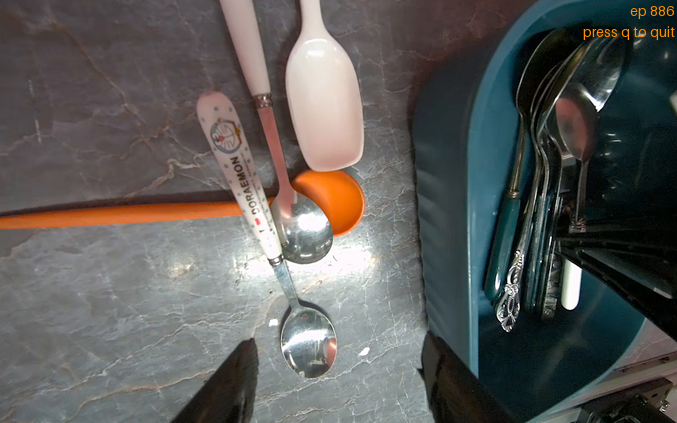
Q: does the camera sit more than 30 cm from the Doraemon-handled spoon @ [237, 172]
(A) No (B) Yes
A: A
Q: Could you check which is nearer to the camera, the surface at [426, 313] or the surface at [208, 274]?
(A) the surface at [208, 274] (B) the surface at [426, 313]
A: A
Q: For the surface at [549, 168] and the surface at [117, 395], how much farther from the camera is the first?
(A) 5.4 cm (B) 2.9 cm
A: B
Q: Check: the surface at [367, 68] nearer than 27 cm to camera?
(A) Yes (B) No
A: A
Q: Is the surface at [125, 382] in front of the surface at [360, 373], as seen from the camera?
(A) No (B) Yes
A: B
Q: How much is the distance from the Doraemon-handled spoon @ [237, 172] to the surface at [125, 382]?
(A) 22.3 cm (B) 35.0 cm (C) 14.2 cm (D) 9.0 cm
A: C
